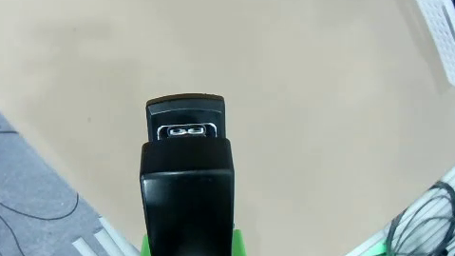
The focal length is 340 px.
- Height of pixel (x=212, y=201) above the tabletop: 0.260 m
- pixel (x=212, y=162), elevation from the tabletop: 0.257 m
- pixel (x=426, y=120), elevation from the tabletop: 0.000 m
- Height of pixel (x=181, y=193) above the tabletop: 0.260 m
